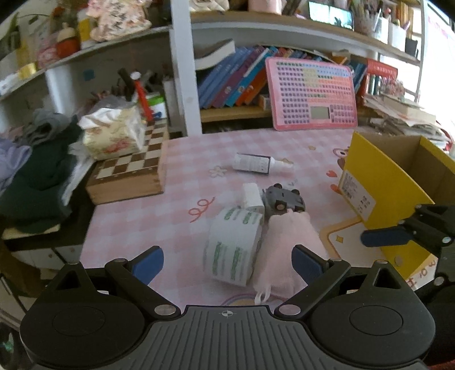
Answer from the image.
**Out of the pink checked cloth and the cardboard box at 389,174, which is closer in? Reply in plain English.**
The cardboard box is closer to the camera.

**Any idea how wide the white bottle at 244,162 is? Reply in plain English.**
It measures about 3.2cm.

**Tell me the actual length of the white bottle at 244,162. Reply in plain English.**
Probably 11.2cm.

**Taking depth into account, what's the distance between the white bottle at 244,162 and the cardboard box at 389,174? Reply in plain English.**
The distance is about 25.2cm.

